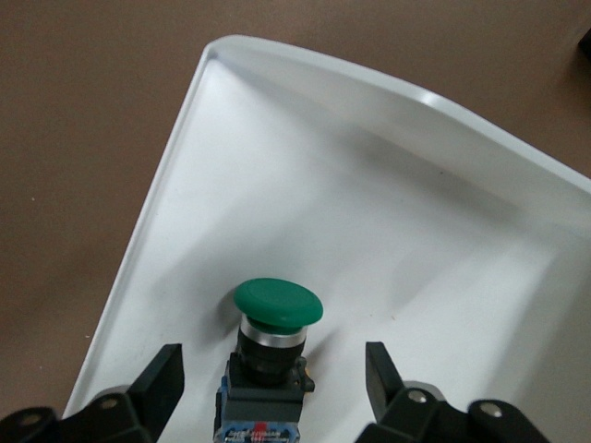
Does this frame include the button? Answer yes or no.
Yes

